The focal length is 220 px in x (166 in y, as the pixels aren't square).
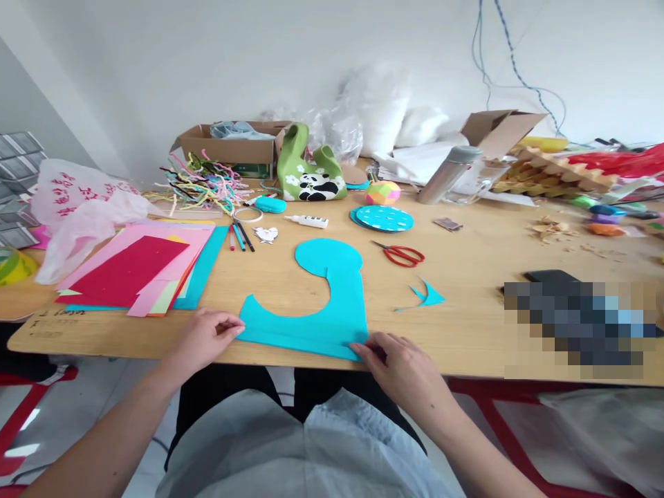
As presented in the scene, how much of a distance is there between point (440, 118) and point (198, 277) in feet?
4.02

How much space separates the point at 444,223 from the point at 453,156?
22.6cm

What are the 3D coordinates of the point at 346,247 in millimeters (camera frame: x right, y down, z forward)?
(27, -3, 548)

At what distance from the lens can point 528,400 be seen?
84.6 centimetres

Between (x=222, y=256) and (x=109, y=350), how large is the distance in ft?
0.93

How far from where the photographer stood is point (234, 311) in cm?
35.0

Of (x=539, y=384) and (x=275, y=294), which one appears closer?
(x=275, y=294)

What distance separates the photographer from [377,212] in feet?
2.22

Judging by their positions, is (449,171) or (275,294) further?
(449,171)

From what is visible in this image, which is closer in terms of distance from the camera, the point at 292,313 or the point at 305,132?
the point at 292,313

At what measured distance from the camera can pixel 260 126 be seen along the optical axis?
836 millimetres

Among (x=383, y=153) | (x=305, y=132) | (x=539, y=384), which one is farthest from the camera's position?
(x=383, y=153)

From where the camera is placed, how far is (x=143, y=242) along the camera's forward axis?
42.0cm

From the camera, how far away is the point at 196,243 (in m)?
0.45

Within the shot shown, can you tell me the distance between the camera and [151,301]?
12.53 inches

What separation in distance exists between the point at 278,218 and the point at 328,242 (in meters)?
0.17

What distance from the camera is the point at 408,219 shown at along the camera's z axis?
0.67 meters

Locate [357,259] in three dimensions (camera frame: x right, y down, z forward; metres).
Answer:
(0.050, 0.033, 0.518)

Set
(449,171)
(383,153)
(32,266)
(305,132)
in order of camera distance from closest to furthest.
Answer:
(32,266), (305,132), (449,171), (383,153)

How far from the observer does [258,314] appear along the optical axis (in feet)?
1.17

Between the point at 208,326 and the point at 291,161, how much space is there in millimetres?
635

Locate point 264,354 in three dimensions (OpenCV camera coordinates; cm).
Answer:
(-9.9, 21.1, 30.8)

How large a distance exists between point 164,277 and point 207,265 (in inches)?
3.53
